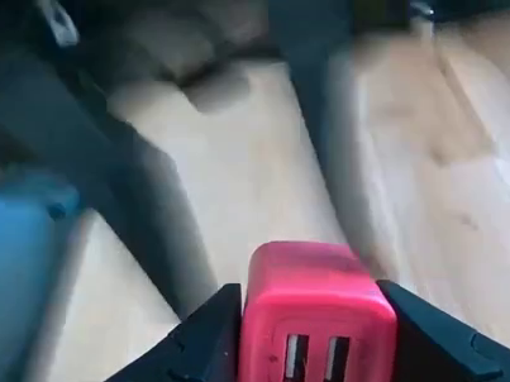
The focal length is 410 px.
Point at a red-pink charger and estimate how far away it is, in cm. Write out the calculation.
Position in the image: (320, 321)
Opposite edges: (242, 329), (395, 343)
Size in the image = √((395 - 242)² + (343 - 329)²) = 154 px
Physical size ≈ 3.2 cm
Depth = focal length · physical size / size in the image = 410 · 3.2 / 154 = 8.5 cm
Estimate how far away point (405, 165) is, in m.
0.270
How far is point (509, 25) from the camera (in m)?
0.335
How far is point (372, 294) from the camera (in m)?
0.088
